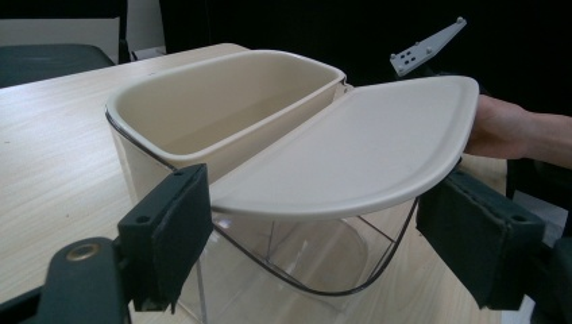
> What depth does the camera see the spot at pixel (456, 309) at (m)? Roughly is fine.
About 0.23 m
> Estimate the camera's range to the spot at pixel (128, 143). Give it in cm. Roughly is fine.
About 12 cm
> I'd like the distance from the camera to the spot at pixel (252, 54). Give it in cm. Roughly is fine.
About 23 cm
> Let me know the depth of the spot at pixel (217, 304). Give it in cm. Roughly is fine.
About 21 cm
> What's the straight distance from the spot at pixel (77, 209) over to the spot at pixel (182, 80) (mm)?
About 164 mm
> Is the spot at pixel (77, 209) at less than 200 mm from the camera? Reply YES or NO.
NO
